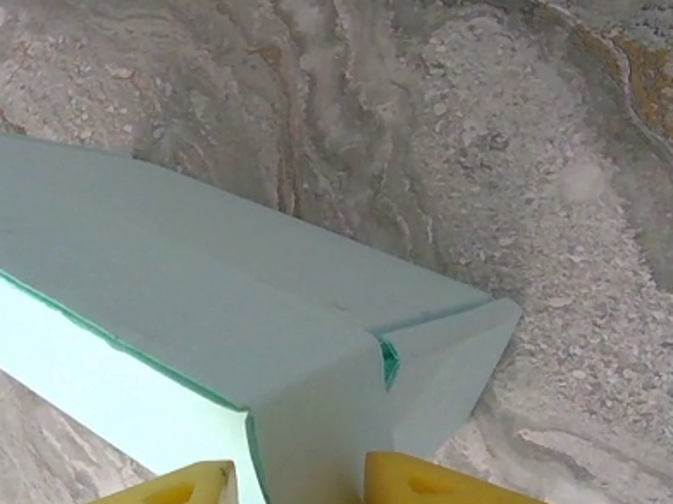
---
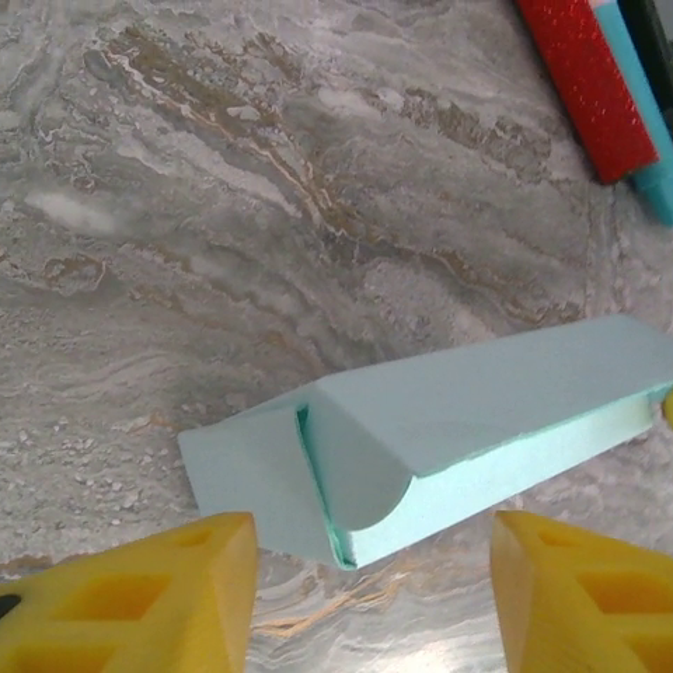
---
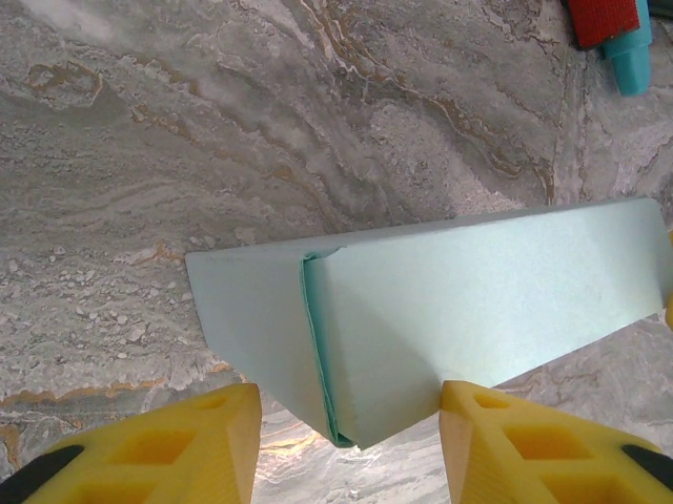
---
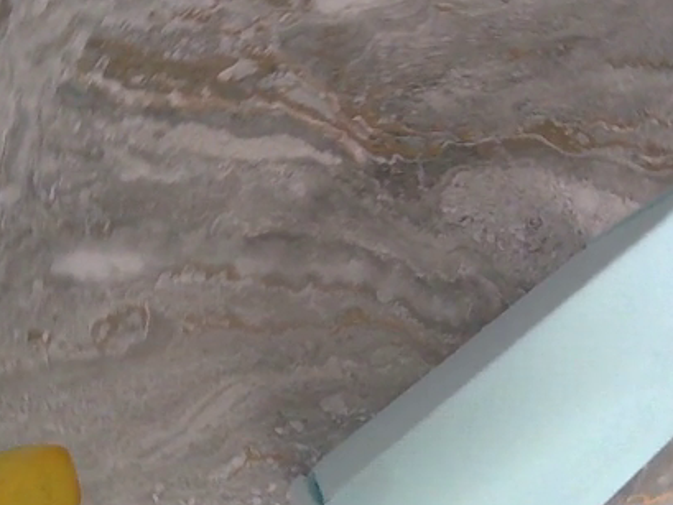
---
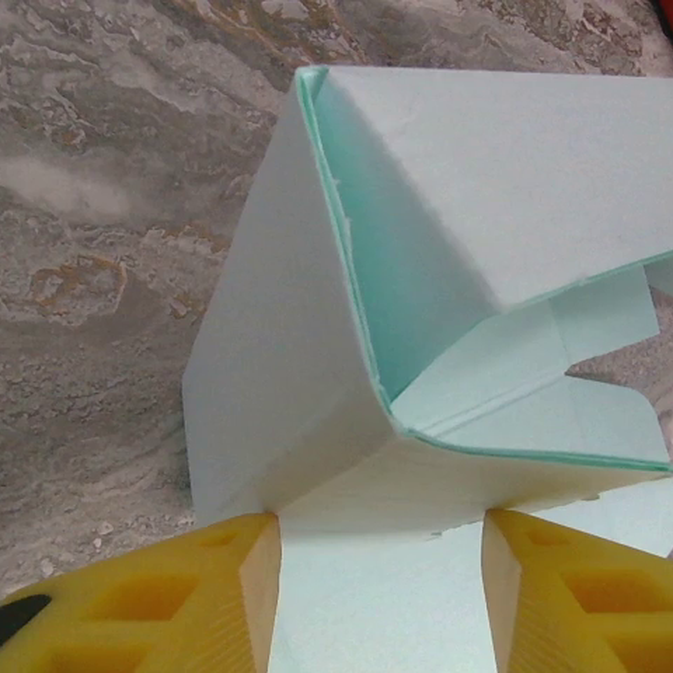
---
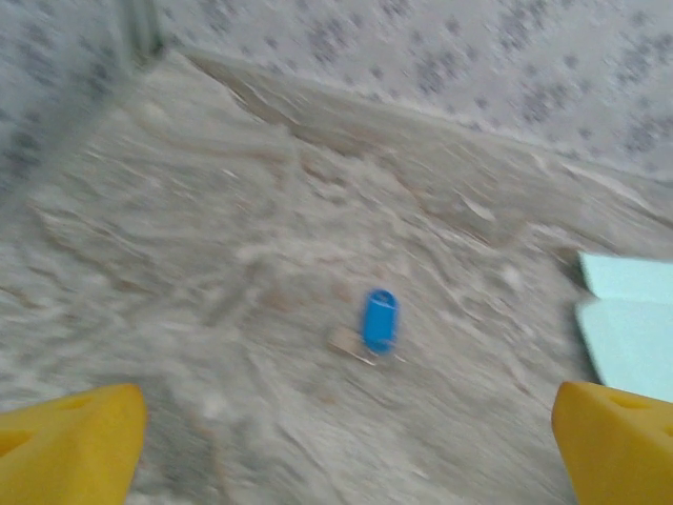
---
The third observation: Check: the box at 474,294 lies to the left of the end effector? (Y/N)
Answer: N
